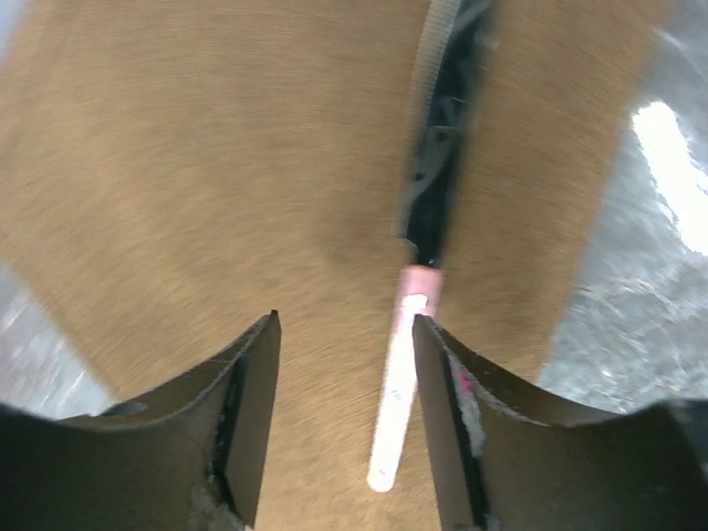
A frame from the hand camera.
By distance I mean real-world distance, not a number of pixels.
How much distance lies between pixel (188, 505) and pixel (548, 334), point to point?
About 5.2 inches apart.

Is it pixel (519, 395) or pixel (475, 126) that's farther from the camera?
pixel (475, 126)

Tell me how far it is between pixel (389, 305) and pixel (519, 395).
Roughly 3.8 inches.

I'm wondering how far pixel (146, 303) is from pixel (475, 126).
About 7.2 inches.

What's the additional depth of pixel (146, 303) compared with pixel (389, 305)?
by 2.1 inches

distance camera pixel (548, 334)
About 6.1 inches from the camera.

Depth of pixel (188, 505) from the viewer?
Estimated at 2.6 inches.

